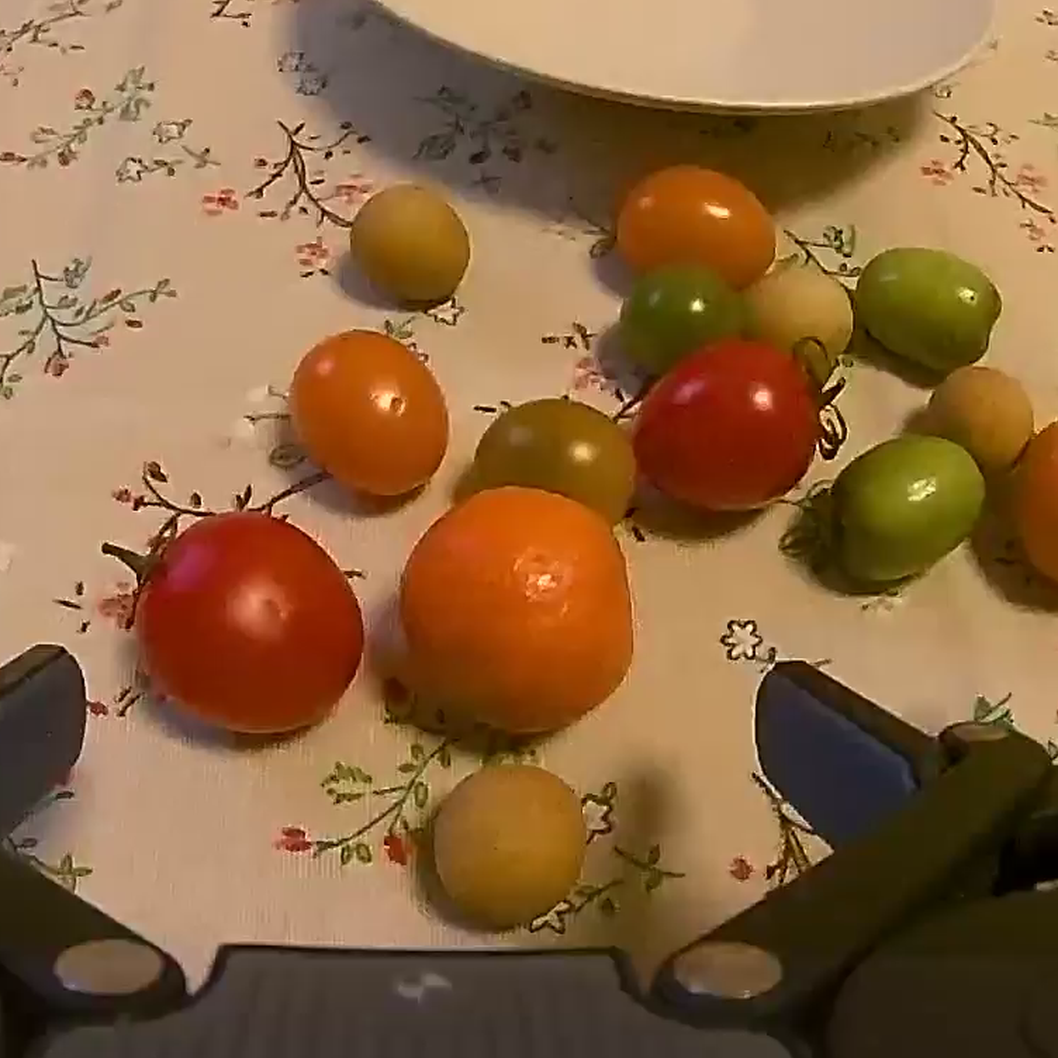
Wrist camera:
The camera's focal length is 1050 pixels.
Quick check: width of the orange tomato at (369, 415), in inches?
1.4 in

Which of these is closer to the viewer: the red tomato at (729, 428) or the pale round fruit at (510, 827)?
the pale round fruit

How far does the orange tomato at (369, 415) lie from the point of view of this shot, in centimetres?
20.7 cm

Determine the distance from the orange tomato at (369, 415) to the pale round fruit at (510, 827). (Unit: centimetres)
8.5 cm

